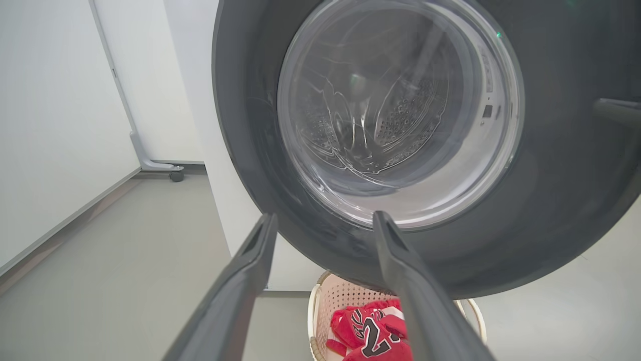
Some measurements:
Input: the depth at the surface at (x=102, y=188), in inches? Leave out the unit.
Output: 33
Input: Please determine how far apart the surface at (x=139, y=41) and the surface at (x=57, y=170) are. In inches, please. Leave out the unit.
Output: 20
Input: How much distance separates the camera from the surface at (x=213, y=133), in inches? Leave out the unit.
Output: 15
Input: From the camera's viewpoint, is the surface at (x=139, y=41) closer in than the surface at (x=57, y=170)?
Output: no
Input: Which is closer: the surface at (x=193, y=96), the surface at (x=184, y=131)?
Output: surface at (x=193, y=96)
Input: Tell me the distance from the camera to the surface at (x=577, y=321). In inches, please. Leave out the unit.
Output: 21
